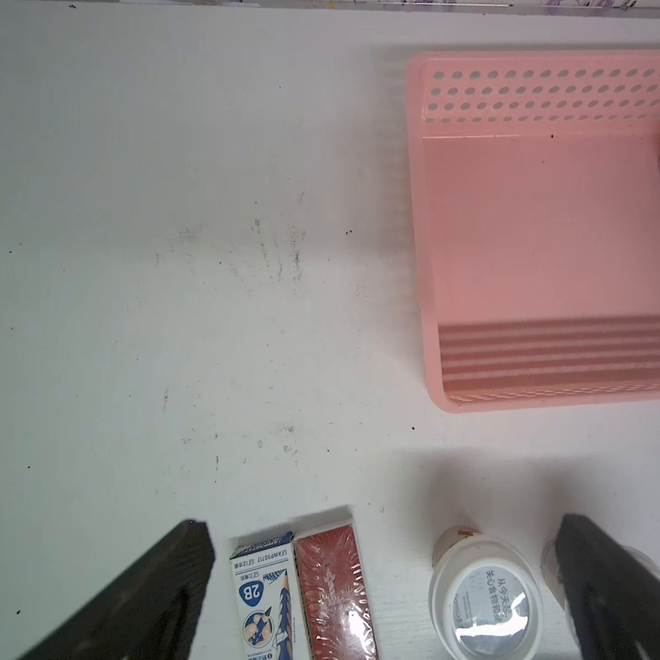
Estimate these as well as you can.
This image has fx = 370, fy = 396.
Estimate the distance from the camera to the basket at (549, 228).
Answer: 0.350m
Could you work out how far sideways the hand needs to shift to line up with the basket at (549, 228)?
Answer: Right by 0.155m
In the wrist-mounted camera's picture, how far above or below the tool's aim does the basket at (549, 228) appear?
Answer: Up by 0.006m
